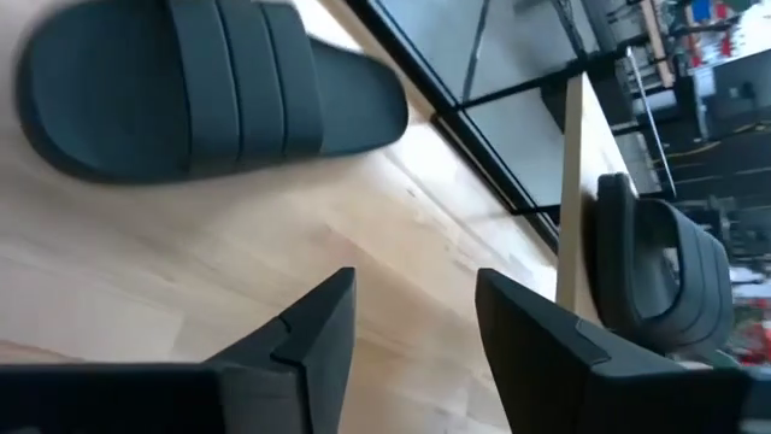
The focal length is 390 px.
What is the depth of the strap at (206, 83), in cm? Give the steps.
Actual span ≈ 2.1 cm
Edges: (185, 86), (233, 80)
Apparent span = sqrt((233 - 185)^2 + (86 - 80)^2) = 48 px
Depth = focal length * actual span / apparent span = 390 * 2.1 / 48 = 17.1 cm
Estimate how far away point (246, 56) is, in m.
0.188
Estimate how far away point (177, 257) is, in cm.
21.2
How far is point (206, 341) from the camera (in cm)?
21.7
